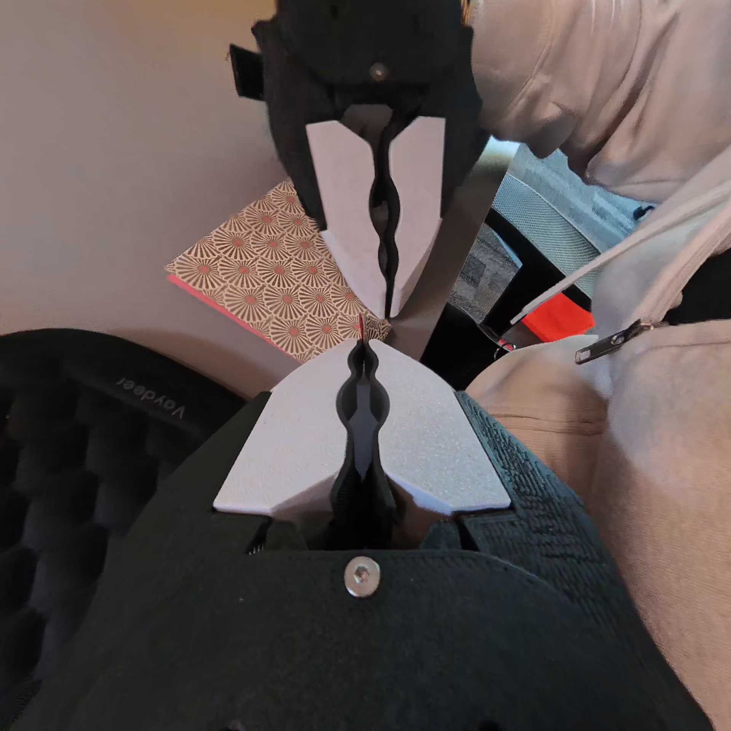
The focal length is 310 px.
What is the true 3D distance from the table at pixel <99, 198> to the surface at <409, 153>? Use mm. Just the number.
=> 151
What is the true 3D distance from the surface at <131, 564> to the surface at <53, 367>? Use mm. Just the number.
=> 87
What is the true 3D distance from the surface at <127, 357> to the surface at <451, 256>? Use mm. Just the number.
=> 202
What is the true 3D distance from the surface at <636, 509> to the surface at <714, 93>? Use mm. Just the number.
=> 264
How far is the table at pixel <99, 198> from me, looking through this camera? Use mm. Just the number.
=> 149
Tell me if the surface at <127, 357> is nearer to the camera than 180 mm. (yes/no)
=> Yes
